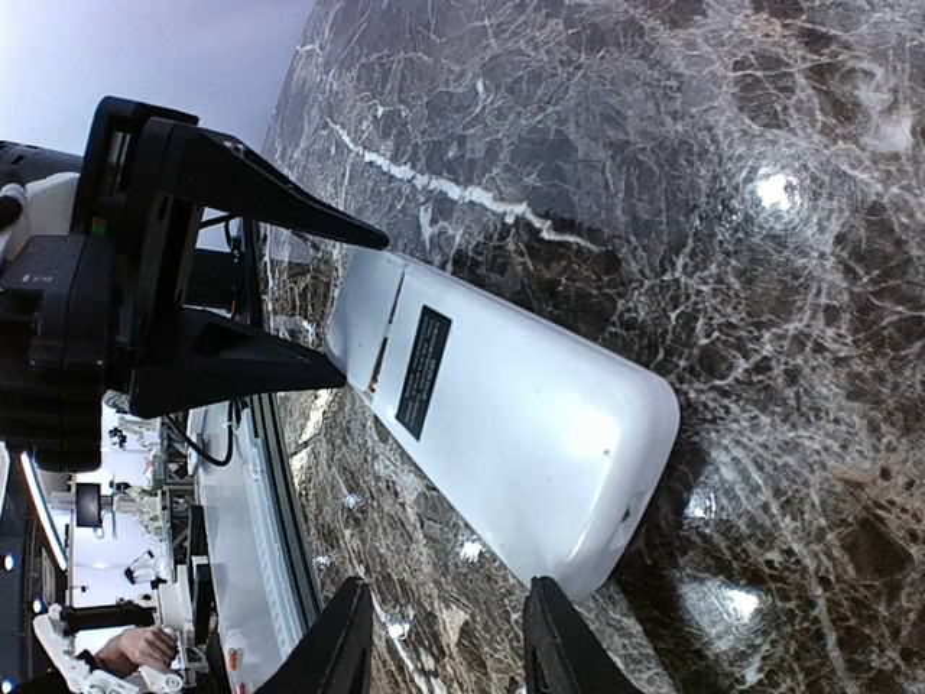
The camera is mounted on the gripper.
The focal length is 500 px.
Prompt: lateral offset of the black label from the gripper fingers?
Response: left: 0.006 meters

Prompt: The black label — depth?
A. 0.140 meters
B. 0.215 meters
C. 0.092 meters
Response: A

